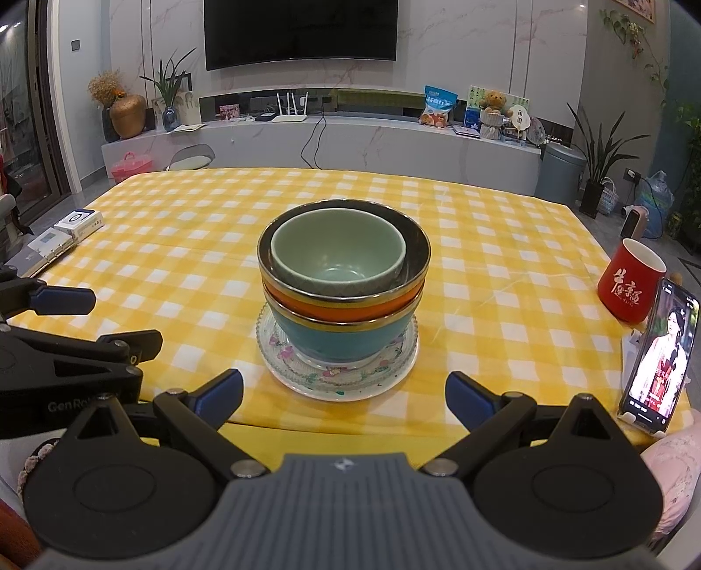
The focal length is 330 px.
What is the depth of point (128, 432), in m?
0.06
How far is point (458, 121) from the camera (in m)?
1.69
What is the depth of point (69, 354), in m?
0.10
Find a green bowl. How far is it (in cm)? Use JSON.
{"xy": [339, 252], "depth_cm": 26.3}
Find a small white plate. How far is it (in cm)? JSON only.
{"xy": [317, 380], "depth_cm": 25.6}
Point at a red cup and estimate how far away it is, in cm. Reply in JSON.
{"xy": [626, 290], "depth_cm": 30.2}
